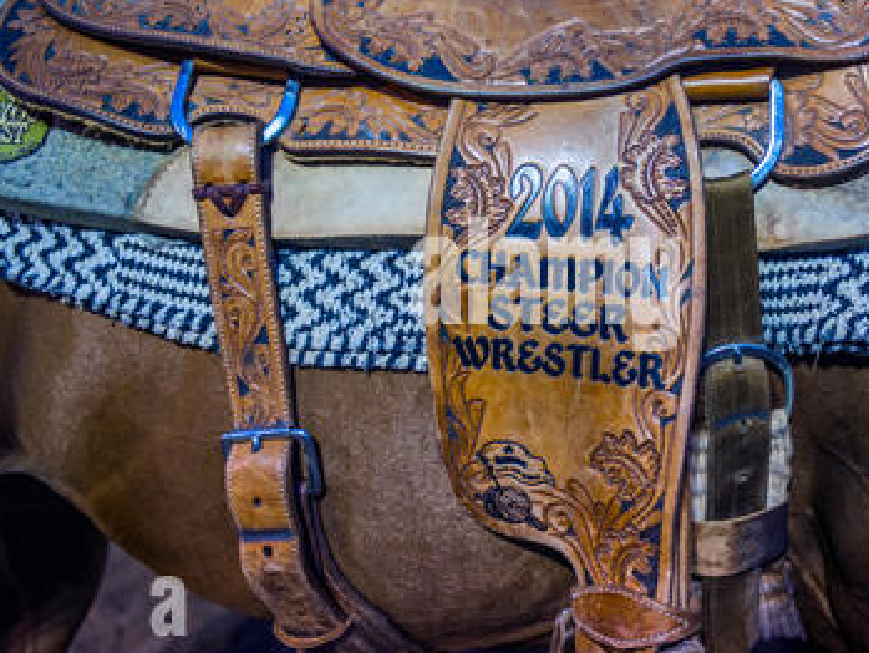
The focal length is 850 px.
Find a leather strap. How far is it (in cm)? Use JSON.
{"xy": [272, 417], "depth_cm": 61.1}
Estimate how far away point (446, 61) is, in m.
0.590
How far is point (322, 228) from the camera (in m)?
0.596
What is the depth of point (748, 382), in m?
0.584
